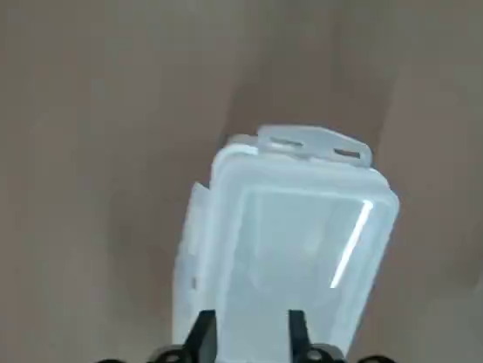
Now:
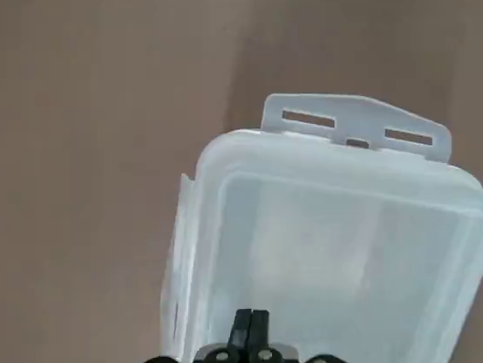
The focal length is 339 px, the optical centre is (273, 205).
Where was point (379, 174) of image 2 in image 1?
[328, 178]
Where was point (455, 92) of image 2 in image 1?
[392, 113]
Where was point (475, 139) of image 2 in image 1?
[406, 147]
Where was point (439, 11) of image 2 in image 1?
[380, 58]
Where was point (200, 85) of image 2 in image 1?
[209, 104]
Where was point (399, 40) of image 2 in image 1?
[353, 76]
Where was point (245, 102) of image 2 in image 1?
[241, 118]
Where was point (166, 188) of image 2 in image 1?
[181, 179]
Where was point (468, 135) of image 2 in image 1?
[401, 144]
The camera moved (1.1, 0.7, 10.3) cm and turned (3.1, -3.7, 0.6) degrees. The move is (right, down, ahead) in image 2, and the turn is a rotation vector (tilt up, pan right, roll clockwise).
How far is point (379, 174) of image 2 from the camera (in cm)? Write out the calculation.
Match in image 1: (328, 178)
Lens distortion: small
With the camera's turn undone = (328, 178) rotated by (-3.1, 3.7, -0.6) degrees = (350, 195)
Shift in x = 350 - 379 = -29 px
Pixels from centre = 350 - 273 = 77 px
Depth = (focal length · move right - pixels from centre · move ahead) / shift = (339 · 1.1 - 77 · 10.3) / (-29) = (372.9 - 793.1) / (-29) = -420.2 / (-29) = 14.5 cm
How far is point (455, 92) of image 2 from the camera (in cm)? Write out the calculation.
Match in image 1: (392, 113)
Lens distortion: small
With the camera's turn undone = (392, 113) rotated by (-3.1, 3.7, -0.6) degrees = (415, 129)
Shift in x = 415 - 455 = -40 px
Pixels from centre = 415 - 273 = 142 px
Depth = (focal length · move right - pixels from centre · move ahead) / shift = (339 · 1.1 - 142 · 10.3) / (-40) = (372.9 - 1462.6) / (-40) = -1089.7 / (-40) = 27.2 cm
